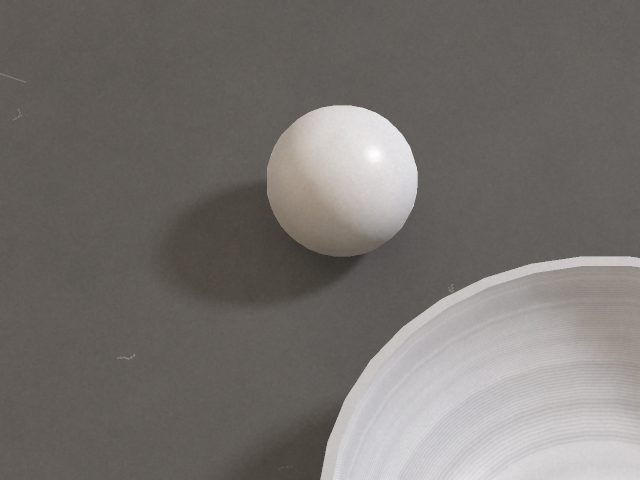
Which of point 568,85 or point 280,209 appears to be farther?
point 568,85

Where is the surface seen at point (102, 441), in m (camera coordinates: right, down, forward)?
(-0.058, 0.054, 0.603)

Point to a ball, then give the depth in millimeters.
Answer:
(342, 180), 608 millimeters

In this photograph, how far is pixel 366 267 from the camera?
0.637 m

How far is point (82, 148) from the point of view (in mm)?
661

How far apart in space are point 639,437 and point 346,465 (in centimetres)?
8.7

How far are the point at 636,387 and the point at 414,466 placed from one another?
66 mm

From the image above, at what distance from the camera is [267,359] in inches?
24.37

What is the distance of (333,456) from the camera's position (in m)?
0.553

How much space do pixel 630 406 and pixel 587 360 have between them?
0.017 m

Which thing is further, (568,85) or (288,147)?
(568,85)

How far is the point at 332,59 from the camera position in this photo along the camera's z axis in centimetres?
68.2

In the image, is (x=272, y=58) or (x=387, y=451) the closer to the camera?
(x=387, y=451)

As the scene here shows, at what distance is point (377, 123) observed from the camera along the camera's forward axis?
0.618 m

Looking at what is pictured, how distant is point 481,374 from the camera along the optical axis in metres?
0.595

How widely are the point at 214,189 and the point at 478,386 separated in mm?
107

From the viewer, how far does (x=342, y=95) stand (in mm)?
674

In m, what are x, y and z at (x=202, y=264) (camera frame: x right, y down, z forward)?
(-0.033, 0.007, 0.637)
